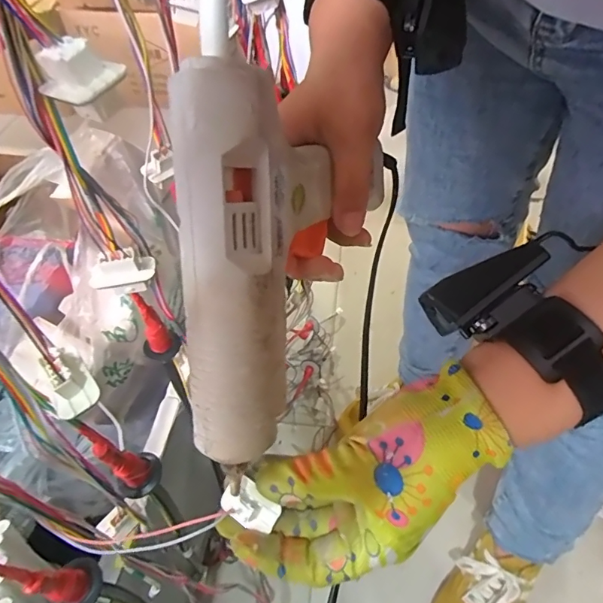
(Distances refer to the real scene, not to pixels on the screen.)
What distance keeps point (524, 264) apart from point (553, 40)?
211 mm

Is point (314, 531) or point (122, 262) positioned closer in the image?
point (314, 531)

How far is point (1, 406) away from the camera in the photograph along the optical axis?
642 mm

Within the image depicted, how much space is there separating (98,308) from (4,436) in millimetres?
234

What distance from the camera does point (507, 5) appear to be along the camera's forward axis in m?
0.350

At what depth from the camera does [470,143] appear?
451mm

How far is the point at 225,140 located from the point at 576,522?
609 millimetres

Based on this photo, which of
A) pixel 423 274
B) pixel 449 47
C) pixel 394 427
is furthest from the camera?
pixel 423 274

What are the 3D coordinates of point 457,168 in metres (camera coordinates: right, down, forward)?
(0.166, -0.141, 0.481)

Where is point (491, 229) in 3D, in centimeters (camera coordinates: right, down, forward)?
(21.8, -8.2, 52.0)

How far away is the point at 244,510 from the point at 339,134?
0.643 feet

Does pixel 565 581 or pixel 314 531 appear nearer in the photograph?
pixel 314 531

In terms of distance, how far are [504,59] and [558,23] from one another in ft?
0.213

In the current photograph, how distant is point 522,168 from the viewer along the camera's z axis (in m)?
0.470

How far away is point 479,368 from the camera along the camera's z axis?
235mm

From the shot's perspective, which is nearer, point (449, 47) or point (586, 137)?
point (449, 47)

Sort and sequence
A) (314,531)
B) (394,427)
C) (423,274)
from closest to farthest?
1. (394,427)
2. (314,531)
3. (423,274)

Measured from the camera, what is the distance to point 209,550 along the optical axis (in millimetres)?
686

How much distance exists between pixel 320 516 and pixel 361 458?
0.054m

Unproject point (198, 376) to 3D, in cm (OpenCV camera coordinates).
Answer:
(-4.6, 3.3, 20.3)

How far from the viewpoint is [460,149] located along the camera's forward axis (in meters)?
0.461

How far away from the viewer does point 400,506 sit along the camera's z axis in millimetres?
214

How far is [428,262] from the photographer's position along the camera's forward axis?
596 mm
